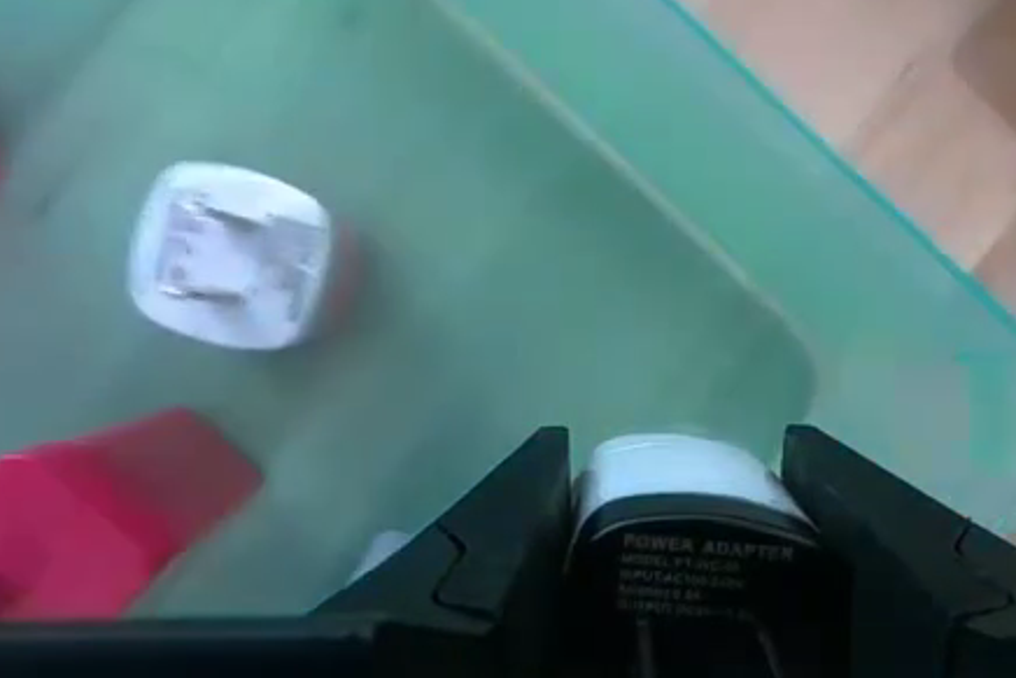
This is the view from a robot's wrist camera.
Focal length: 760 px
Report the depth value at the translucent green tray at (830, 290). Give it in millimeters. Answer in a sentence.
The z-distance from the camera to the translucent green tray at (830, 290) is 176 mm.
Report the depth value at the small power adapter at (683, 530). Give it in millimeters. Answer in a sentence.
The z-distance from the camera to the small power adapter at (683, 530) is 75 mm.
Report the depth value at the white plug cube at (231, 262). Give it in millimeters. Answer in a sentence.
The z-distance from the camera to the white plug cube at (231, 262) is 128 mm.
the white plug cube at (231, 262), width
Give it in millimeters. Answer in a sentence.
From the image, the width of the white plug cube at (231, 262) is estimated at 32 mm.
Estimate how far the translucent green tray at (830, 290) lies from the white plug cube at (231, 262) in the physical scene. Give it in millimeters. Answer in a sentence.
The distance from the white plug cube at (231, 262) to the translucent green tray at (830, 290) is 126 mm.
